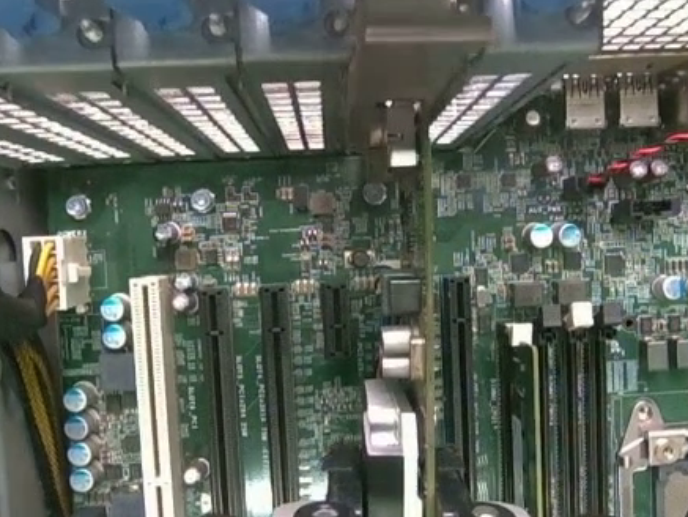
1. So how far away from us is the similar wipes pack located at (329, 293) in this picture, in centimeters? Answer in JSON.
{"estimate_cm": null}
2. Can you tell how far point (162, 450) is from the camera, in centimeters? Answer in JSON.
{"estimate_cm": 20.1}
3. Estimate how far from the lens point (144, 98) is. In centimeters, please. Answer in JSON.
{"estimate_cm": 12.6}
